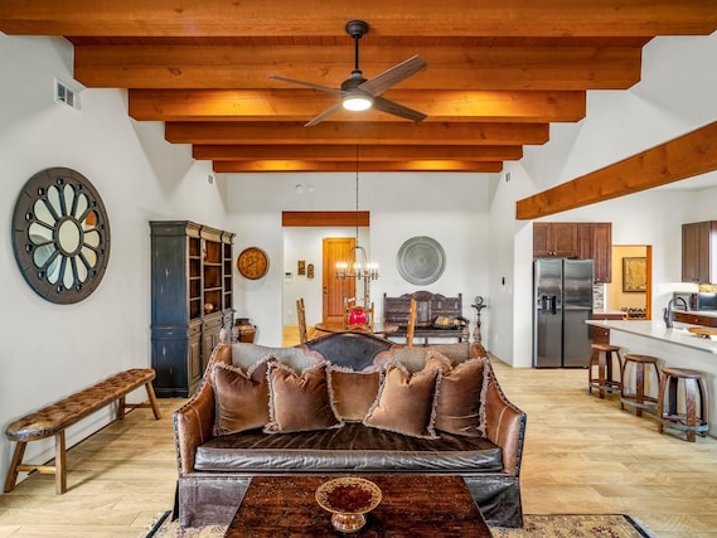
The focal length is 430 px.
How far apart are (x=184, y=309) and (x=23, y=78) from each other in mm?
2589

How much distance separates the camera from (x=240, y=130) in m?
5.14

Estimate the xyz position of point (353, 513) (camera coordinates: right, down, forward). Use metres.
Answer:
(-0.02, 0.94, 1.66)

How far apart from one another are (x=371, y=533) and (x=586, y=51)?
3766 mm

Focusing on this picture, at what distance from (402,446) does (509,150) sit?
4.85m

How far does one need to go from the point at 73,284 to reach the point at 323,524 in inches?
116

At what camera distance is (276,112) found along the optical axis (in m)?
4.18

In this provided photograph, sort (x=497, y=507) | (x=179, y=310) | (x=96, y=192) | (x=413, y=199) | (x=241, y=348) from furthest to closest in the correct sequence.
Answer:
(x=413, y=199) > (x=179, y=310) > (x=96, y=192) > (x=241, y=348) > (x=497, y=507)

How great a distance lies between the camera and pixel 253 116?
4249 millimetres

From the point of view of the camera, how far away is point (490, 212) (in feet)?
24.7

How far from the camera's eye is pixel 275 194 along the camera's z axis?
7.61m

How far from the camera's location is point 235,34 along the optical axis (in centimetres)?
280

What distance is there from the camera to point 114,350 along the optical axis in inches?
163

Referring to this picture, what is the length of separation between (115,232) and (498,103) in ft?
12.8

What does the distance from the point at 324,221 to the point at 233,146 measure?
7.97 ft

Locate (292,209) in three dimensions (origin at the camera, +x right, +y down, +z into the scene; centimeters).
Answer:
(-115, -104, 760)

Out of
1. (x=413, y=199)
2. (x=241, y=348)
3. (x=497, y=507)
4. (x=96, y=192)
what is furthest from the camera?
(x=413, y=199)

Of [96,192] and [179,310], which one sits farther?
[179,310]

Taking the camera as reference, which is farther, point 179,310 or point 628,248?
point 628,248

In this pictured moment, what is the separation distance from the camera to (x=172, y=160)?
5.47m

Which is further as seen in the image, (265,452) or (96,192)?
(96,192)

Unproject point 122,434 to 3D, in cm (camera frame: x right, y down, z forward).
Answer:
(-208, 146, 382)

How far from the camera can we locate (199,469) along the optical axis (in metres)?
2.46
